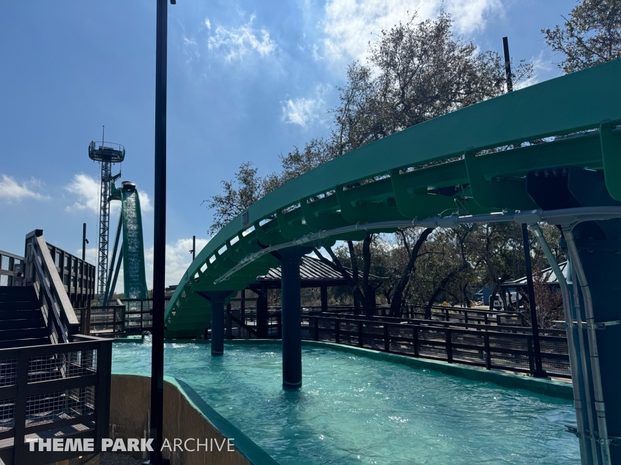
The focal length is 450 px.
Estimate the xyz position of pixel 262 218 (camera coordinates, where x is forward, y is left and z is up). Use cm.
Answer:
(916, 98, 28)

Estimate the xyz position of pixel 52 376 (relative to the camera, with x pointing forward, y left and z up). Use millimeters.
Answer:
(5816, 3346, -1875)

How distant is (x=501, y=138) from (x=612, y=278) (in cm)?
161

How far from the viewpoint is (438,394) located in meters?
9.14

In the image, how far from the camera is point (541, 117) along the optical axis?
3.76 metres

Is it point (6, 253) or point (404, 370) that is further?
point (404, 370)

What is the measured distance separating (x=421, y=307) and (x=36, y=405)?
20580mm

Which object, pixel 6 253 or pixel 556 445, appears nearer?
pixel 556 445

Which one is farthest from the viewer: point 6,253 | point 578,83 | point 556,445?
point 6,253

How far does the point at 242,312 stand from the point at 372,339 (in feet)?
25.8

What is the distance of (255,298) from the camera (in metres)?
20.2

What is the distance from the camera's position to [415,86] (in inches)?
719

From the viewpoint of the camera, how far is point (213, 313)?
15.5m

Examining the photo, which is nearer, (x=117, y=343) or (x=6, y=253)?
(x=6, y=253)

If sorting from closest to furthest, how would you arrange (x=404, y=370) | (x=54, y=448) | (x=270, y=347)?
1. (x=54, y=448)
2. (x=404, y=370)
3. (x=270, y=347)

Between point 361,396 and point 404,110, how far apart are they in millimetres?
12502

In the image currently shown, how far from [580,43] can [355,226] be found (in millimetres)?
13689

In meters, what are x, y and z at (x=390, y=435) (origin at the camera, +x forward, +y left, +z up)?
(6.88, -1.23, -3.11)

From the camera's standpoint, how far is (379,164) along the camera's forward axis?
5570 millimetres

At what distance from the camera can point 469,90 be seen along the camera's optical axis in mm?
17922

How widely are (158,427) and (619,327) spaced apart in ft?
15.6

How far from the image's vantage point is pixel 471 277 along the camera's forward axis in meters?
25.5

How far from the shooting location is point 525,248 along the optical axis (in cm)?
1015
